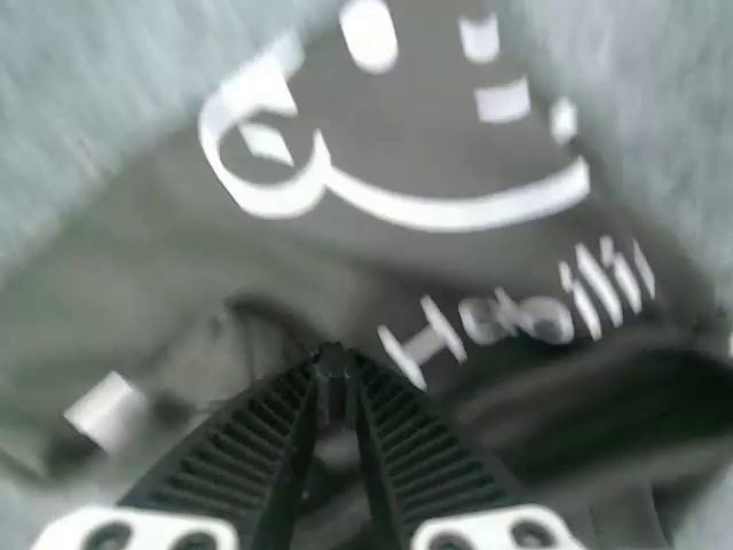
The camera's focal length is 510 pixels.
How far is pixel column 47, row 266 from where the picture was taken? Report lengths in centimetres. Around 14.6 centimetres.
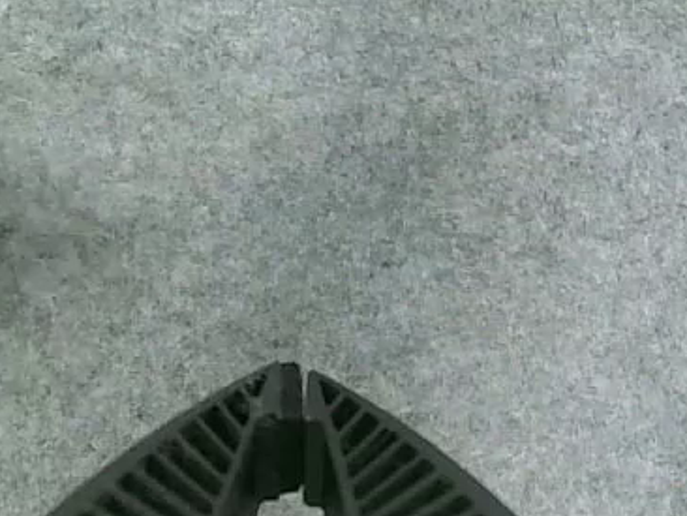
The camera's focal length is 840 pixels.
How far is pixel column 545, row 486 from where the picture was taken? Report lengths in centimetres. Around 34.5 centimetres.
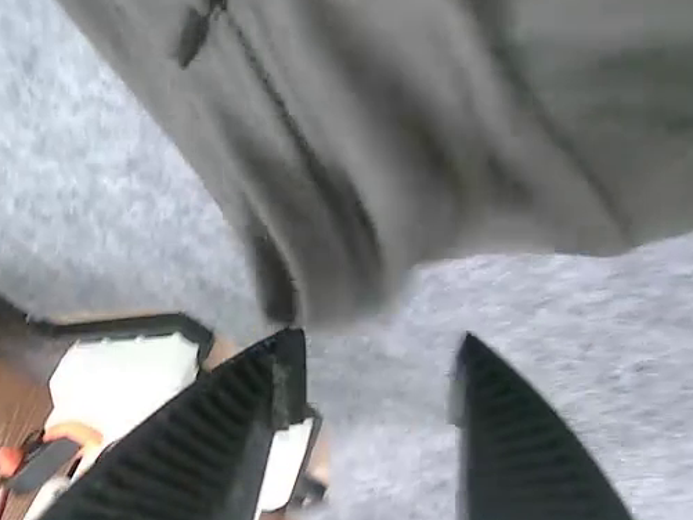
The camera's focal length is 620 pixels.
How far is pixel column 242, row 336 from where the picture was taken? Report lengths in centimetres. Around 22.2 centimetres.
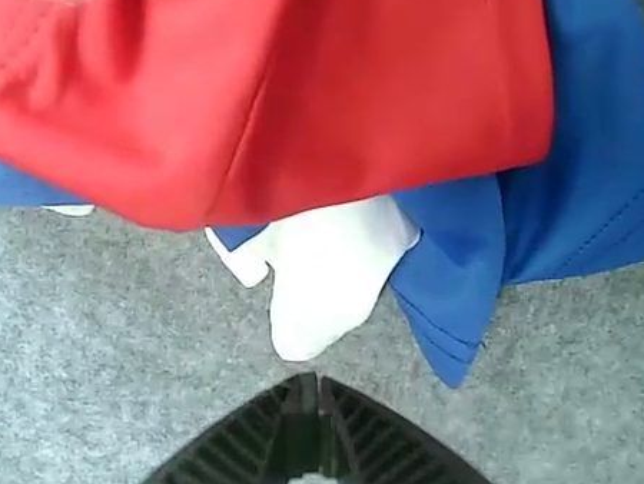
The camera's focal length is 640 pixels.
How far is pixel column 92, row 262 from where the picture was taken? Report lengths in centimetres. Around 25.7 centimetres.
